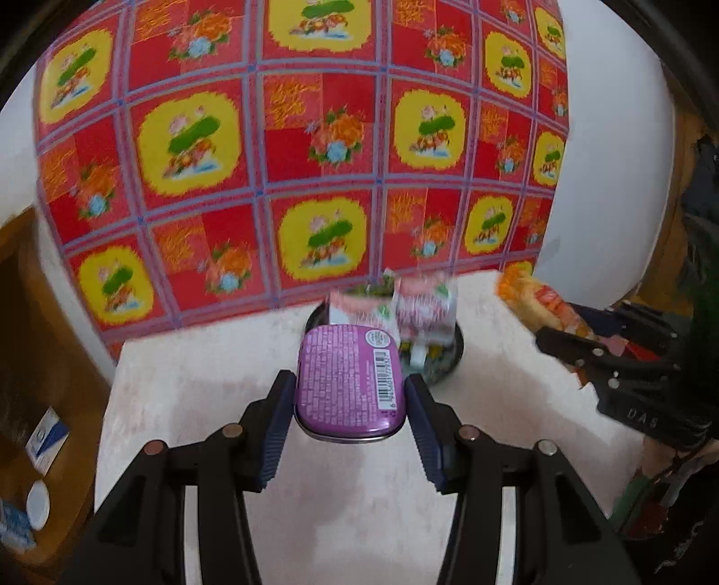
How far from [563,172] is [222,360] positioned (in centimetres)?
70.6

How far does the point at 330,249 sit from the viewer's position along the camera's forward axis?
13.96 inches

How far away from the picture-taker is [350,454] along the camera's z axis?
20.4 cm

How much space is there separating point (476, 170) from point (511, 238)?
0.183m

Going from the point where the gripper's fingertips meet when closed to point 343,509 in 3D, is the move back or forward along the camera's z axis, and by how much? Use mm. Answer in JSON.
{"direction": "forward", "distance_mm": 35}

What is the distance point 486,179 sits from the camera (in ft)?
1.189

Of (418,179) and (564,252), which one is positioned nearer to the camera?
(418,179)

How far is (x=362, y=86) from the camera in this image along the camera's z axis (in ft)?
0.779

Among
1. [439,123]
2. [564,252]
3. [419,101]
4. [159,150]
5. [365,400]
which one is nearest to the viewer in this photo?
[365,400]

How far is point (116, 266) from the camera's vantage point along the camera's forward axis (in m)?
0.252

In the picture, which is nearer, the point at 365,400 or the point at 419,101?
the point at 365,400

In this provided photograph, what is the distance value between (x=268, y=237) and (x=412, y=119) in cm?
23.3

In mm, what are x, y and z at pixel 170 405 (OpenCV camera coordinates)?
(-183, 101, 228)

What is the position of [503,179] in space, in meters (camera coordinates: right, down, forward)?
(0.260, -0.212, 0.370)

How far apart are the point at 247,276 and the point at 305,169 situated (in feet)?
0.494

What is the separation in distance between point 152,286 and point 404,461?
0.348 metres

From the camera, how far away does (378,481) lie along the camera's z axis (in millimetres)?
184

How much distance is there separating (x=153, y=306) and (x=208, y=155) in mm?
209

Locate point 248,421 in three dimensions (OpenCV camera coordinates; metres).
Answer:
(-0.033, 0.038, 0.082)

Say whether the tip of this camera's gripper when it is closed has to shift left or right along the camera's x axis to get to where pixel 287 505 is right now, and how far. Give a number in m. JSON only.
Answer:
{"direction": "left", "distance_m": 0.045}

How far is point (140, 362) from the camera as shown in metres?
0.269

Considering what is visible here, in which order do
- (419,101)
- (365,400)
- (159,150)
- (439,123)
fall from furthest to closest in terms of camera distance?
(439,123) > (419,101) > (159,150) > (365,400)

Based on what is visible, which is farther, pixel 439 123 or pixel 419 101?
pixel 439 123

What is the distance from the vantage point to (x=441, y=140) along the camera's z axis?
304mm

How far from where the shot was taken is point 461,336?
0.289 m

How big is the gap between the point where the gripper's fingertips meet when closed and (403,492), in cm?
12.5

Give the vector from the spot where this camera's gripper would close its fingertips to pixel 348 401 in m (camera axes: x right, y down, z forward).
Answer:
(0.000, 0.004, -0.023)
